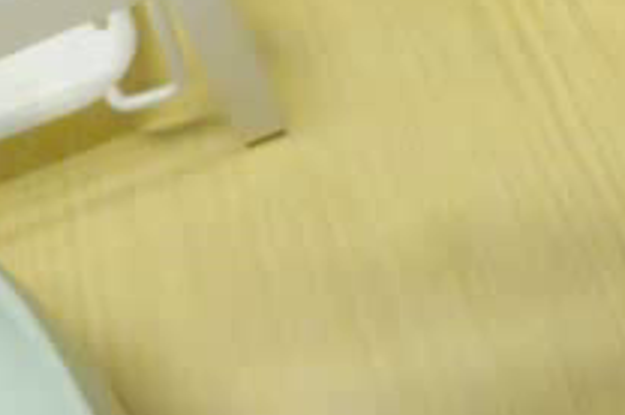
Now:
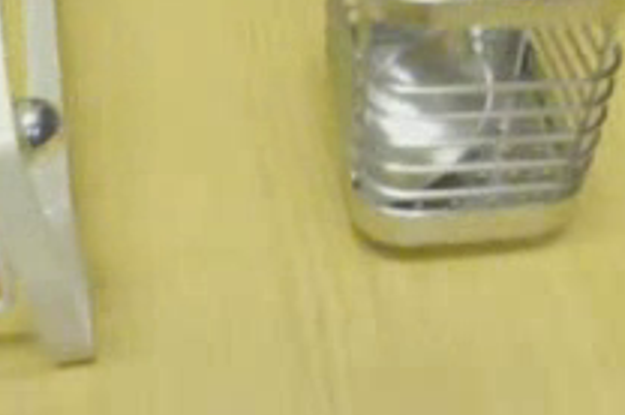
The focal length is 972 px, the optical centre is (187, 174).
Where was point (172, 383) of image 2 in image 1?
[385, 131]
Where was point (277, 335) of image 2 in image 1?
[484, 61]
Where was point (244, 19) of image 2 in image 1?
out of view
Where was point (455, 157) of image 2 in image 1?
out of view
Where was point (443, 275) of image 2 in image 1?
out of view
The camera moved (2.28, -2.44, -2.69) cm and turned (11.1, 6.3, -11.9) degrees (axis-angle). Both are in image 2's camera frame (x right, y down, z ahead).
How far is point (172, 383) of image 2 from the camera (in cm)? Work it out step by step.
In image 1: (385, 131)
Lens distortion: too large to triangulate
Depth by eye: about 25.5 cm
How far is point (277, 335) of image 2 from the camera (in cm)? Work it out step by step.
In image 1: (484, 61)
Lens distortion: too large to triangulate
Depth by eye: about 26.4 cm
